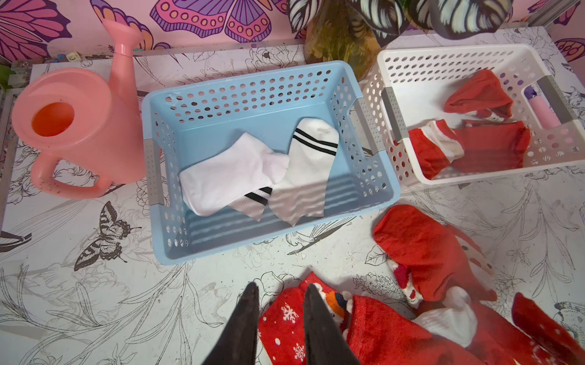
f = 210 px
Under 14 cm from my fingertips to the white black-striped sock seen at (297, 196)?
No

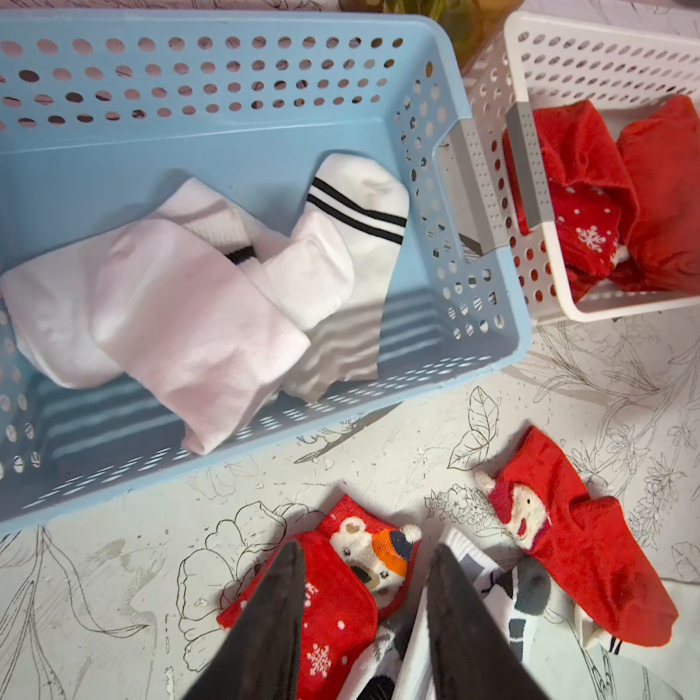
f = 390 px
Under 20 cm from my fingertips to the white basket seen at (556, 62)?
No

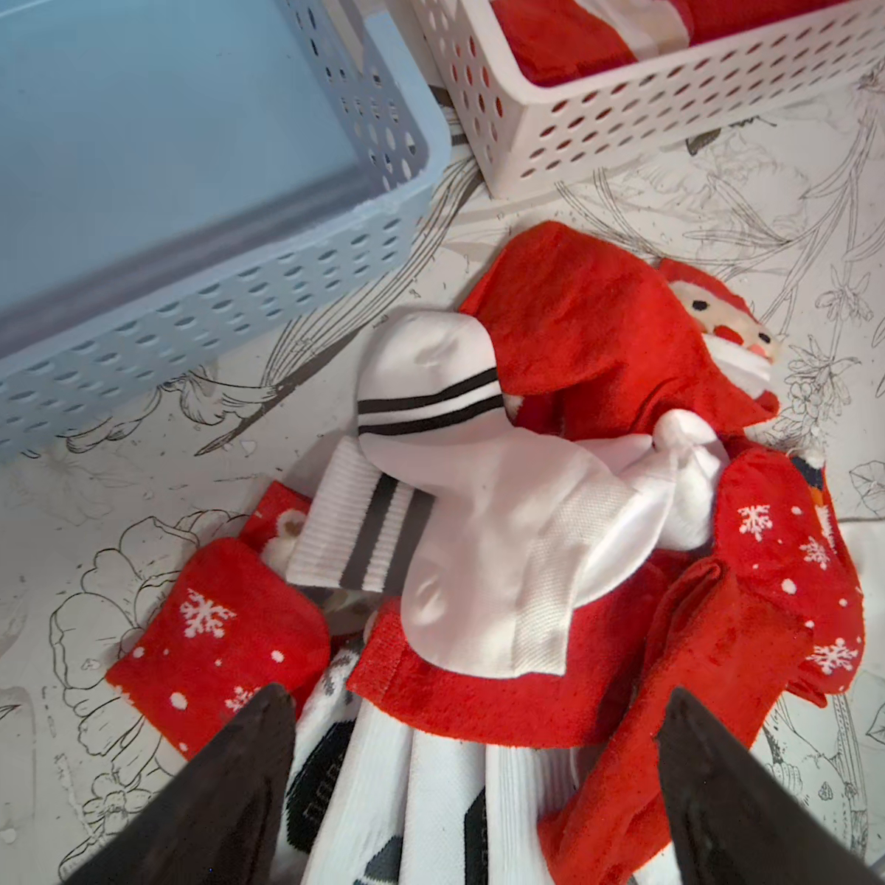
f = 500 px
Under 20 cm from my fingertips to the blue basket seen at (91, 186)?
No

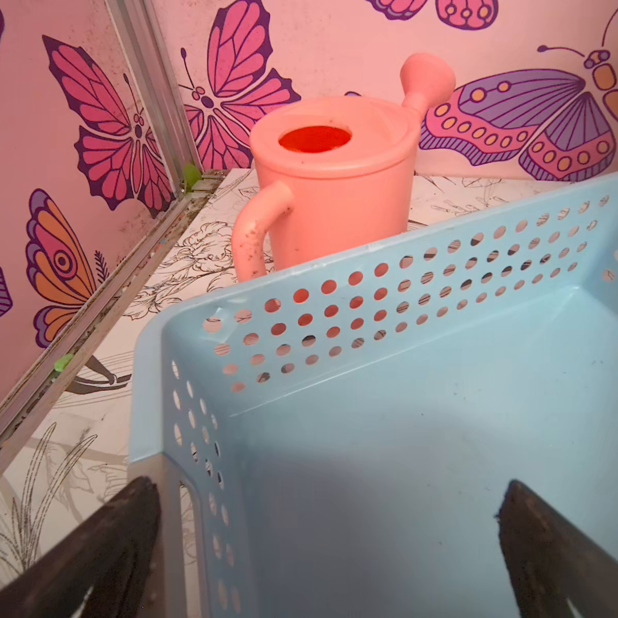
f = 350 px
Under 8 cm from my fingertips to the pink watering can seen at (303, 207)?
No

